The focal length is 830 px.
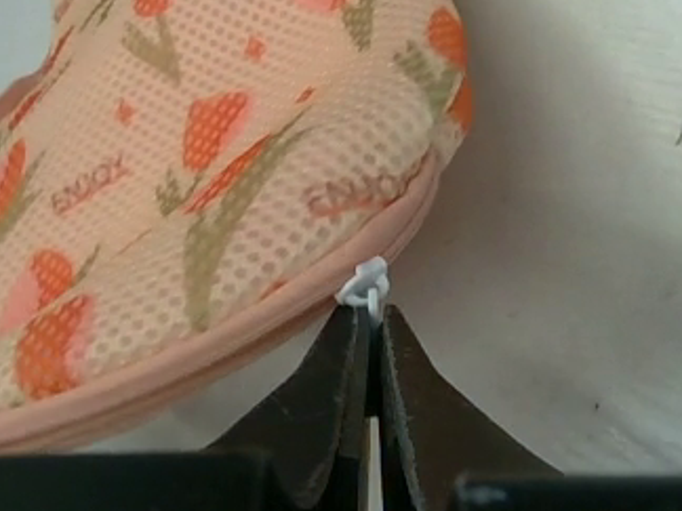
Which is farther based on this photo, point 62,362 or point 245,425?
point 62,362

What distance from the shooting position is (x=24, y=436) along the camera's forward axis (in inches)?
6.12

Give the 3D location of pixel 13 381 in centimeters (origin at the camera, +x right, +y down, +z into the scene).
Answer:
(-6.1, 2.3, 15.8)

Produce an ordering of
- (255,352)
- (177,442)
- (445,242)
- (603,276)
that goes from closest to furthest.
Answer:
(255,352) → (603,276) → (445,242) → (177,442)

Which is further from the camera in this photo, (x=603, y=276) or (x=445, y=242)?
(x=445, y=242)

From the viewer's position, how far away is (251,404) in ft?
0.92

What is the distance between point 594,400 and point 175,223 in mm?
106

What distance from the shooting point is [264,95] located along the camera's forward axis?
196mm

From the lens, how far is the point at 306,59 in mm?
193

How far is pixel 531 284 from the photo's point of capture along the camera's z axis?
21.1 centimetres

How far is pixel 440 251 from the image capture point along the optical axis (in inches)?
9.19

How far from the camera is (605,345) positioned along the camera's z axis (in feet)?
0.64

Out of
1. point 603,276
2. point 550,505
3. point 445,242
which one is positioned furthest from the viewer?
point 445,242

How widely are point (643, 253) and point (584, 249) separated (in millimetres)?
15

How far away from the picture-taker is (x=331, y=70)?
187 mm

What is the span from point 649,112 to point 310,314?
0.10 m

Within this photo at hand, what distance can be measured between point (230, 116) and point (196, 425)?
0.14 meters

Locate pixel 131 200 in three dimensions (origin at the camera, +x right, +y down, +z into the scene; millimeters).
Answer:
(-51, -14, 205)

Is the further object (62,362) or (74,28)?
(74,28)

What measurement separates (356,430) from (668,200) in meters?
0.12

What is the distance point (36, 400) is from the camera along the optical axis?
15.5 cm

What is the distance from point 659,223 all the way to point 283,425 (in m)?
0.13

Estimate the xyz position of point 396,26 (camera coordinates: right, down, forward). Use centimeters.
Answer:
(1.3, -5.2, 18.3)
